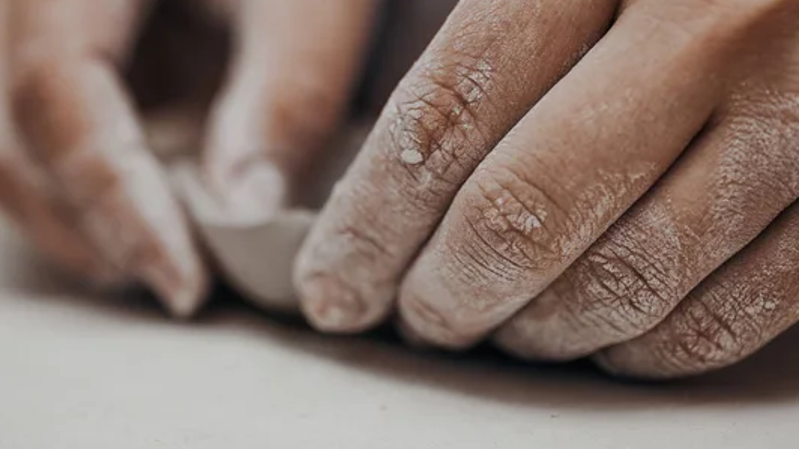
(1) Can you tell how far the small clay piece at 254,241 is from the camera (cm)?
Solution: 32.3
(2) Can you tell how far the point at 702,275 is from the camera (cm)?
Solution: 27.2
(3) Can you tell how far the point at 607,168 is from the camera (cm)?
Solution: 26.2
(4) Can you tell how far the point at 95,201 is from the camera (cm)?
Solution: 35.8
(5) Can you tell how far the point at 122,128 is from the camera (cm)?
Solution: 36.1
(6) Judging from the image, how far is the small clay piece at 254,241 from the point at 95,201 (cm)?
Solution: 5.2
